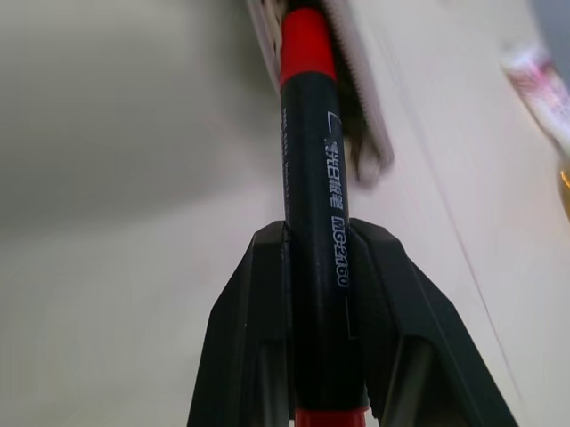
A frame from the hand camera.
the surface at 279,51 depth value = 116 mm
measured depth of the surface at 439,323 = 60 mm
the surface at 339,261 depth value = 82 mm
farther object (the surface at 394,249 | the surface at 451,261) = the surface at 451,261
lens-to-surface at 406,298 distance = 62 mm
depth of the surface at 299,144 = 95 mm
